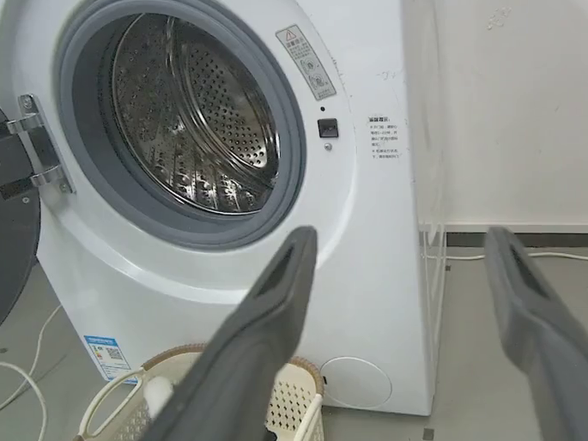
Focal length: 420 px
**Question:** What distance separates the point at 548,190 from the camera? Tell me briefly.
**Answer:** Around 0.89 m.

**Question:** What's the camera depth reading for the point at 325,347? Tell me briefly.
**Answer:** Estimated at 0.62 m.

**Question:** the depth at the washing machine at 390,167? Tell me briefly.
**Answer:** Depth: 0.45 m.

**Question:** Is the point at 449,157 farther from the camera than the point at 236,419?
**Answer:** Yes

